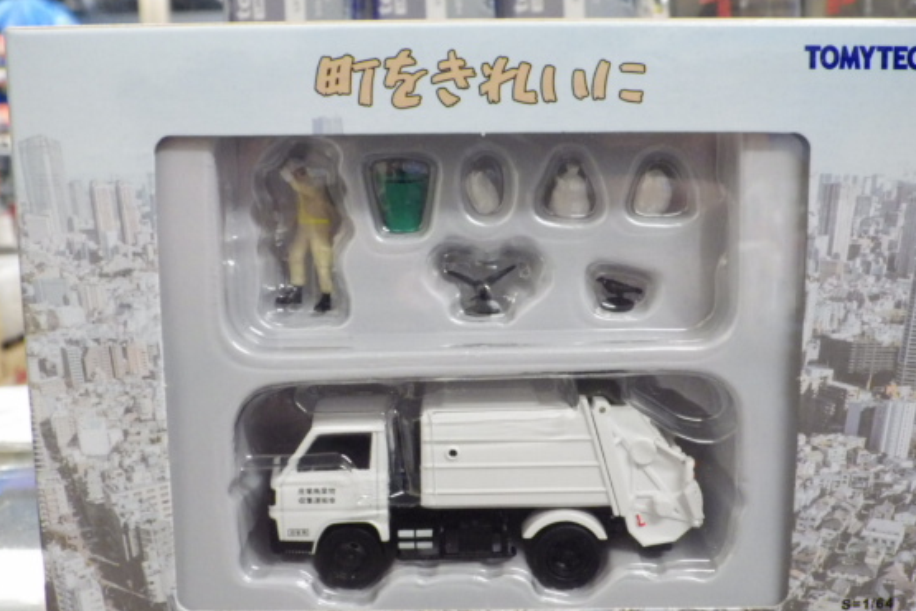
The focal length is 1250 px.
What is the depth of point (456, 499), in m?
0.225
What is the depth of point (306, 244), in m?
0.217
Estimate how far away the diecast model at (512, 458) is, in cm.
23.9
